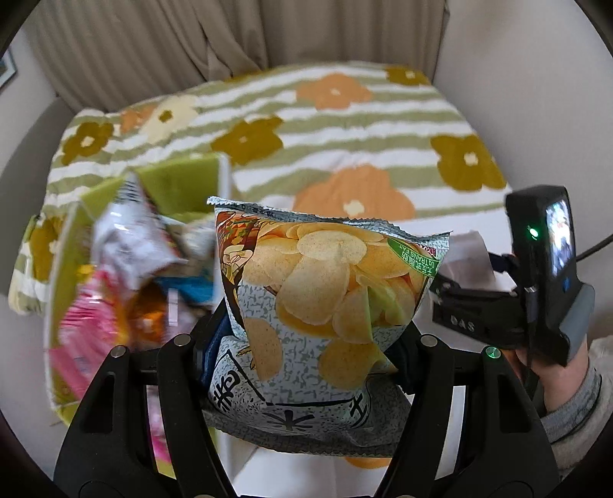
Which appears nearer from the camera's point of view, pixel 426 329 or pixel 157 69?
pixel 426 329

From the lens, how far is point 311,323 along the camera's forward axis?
0.218 ft

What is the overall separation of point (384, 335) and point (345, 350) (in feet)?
0.056

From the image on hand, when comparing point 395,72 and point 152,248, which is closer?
point 152,248

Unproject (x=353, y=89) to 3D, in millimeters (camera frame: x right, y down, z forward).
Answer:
(185, -562, 766)

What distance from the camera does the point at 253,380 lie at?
0.065 metres

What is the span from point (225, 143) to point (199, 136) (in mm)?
145

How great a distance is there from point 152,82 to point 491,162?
4.811ft

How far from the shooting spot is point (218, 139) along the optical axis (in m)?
0.692

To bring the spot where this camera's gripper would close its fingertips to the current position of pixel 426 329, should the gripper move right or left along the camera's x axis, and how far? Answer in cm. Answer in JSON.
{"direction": "right", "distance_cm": 14.8}

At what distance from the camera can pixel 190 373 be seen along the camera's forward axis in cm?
6.8

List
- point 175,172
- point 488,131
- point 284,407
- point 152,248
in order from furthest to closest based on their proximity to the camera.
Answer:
point 488,131 → point 175,172 → point 152,248 → point 284,407

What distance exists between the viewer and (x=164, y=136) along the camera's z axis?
2.417 feet

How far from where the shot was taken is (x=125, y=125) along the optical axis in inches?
29.95

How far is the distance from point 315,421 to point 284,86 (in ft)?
3.235

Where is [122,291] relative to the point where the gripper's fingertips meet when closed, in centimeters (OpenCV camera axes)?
(-16.3, 1.5, 2.9)

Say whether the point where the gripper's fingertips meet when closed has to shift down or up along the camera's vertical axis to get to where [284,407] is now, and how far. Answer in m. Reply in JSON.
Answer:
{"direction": "down", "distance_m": 0.021}

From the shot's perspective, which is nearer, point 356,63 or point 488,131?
point 488,131

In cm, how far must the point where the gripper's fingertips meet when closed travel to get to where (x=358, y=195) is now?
48.2

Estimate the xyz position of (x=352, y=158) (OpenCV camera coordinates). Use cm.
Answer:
(13.1, -21.7, 62.2)

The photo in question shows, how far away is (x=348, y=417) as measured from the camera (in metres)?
0.062

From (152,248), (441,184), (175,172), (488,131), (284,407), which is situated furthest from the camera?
(488,131)

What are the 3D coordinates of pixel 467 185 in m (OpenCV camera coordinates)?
(0.450, -0.140, 0.529)

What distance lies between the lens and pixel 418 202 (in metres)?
0.530

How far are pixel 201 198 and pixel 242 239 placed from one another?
19.2cm

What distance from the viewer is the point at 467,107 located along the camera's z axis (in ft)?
2.478

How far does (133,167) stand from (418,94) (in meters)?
1.140
